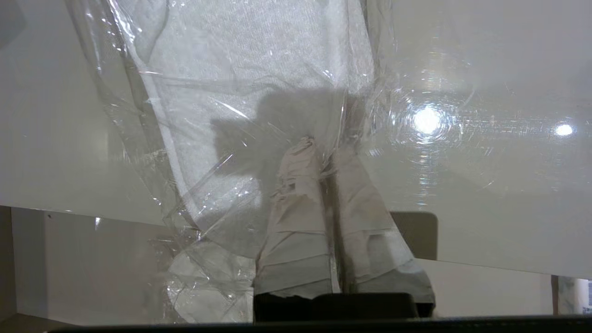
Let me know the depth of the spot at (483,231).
About 8.8 in.
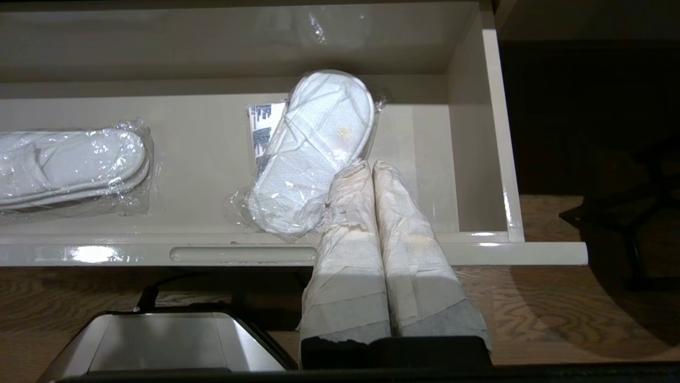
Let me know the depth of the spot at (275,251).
About 12.8 in.
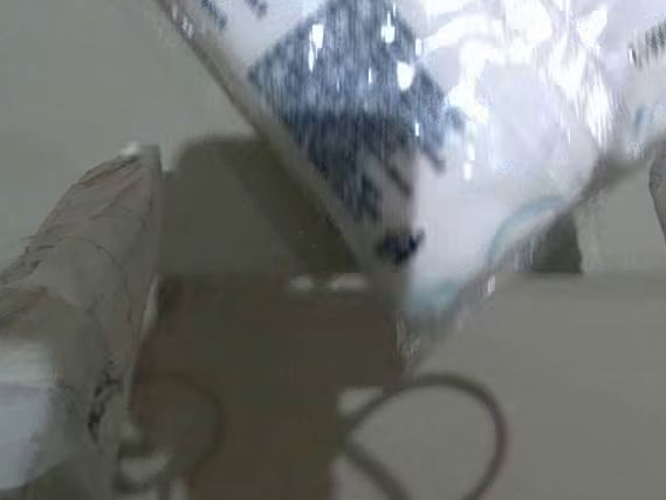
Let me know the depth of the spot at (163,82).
About 7.2 in.
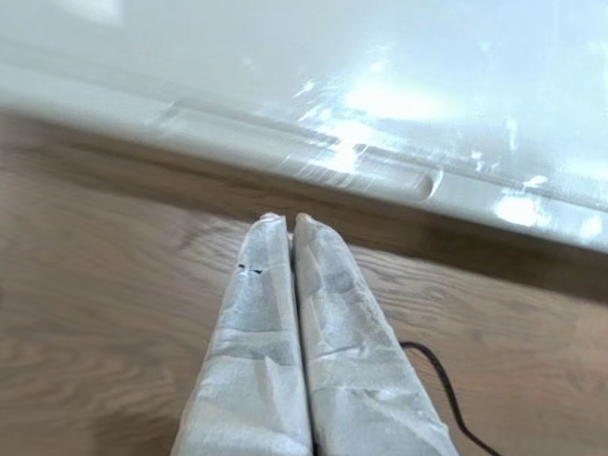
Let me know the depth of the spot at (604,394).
About 41.6 in.
